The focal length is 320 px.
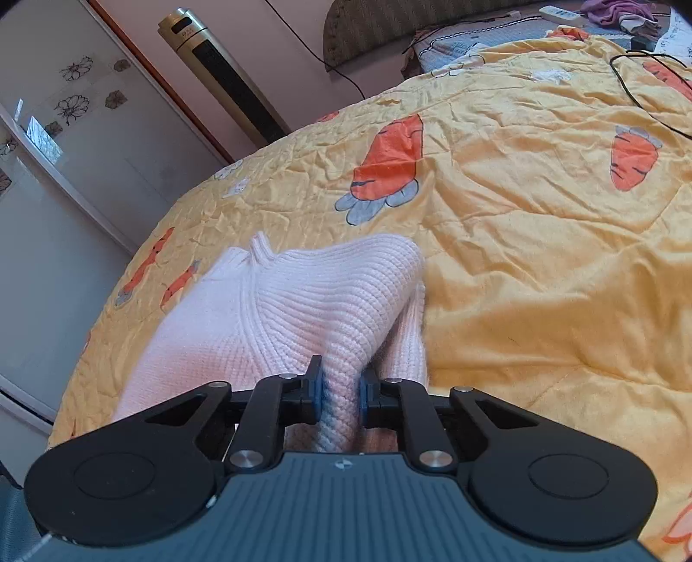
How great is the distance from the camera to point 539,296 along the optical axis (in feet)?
0.474

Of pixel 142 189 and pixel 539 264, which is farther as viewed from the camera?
pixel 142 189

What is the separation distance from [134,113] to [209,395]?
5.114ft

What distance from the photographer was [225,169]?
0.747 meters

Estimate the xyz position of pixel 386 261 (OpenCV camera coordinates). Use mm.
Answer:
(20, -13, 147)

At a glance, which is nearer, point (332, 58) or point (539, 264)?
point (539, 264)

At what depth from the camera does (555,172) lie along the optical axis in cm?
20.4

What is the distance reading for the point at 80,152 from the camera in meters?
0.836

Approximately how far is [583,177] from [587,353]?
14.8cm

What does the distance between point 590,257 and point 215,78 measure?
1052mm

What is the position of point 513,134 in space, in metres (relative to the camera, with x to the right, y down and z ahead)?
(0.165, -0.150, 0.252)

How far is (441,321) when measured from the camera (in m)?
0.176

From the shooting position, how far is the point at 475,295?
174mm

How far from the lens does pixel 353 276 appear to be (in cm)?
14.9

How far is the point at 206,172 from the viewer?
1431mm

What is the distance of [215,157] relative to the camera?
1.495 m

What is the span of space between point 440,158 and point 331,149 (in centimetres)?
20.3

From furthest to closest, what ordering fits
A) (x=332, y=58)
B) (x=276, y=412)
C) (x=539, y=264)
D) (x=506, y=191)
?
(x=332, y=58)
(x=506, y=191)
(x=539, y=264)
(x=276, y=412)

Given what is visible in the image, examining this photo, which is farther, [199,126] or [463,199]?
[199,126]

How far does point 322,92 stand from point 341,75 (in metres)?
0.117

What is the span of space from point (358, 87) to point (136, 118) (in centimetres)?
99.1

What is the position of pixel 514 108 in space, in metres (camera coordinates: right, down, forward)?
(0.195, -0.204, 0.283)

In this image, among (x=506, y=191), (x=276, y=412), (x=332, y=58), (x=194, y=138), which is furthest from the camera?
(x=194, y=138)
